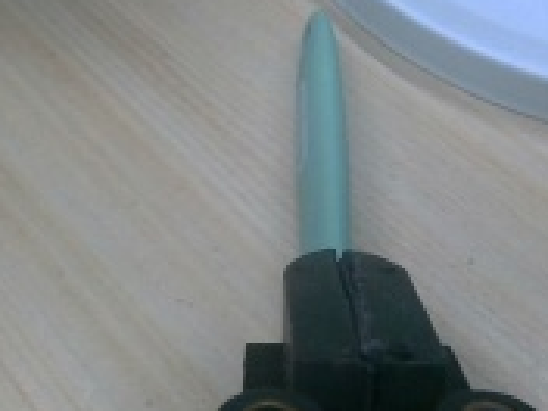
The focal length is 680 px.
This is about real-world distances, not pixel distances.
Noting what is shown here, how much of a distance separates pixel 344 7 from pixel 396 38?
18 millimetres

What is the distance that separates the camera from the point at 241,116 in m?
0.162

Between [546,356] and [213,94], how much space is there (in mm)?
95

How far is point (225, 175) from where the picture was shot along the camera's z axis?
0.154 metres

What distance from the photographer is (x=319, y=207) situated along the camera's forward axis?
0.449 feet

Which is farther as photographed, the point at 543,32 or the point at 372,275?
the point at 543,32

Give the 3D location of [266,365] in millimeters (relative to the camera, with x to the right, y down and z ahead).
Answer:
(-1, 22, 90)

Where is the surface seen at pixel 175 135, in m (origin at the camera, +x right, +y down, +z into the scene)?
(-0.023, -0.016, 0.161)

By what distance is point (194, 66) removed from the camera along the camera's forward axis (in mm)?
171

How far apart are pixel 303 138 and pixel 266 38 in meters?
0.035

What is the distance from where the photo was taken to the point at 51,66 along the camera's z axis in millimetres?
174

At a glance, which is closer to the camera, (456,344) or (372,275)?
(372,275)

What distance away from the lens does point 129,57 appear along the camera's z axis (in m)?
0.174

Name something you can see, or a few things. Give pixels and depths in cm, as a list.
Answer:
- teal-handled utensil [322, 138]: 15.0 cm

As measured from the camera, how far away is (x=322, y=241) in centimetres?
12.6

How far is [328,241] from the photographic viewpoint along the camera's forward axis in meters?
0.124

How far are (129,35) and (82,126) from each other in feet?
0.096

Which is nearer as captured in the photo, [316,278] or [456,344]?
[316,278]
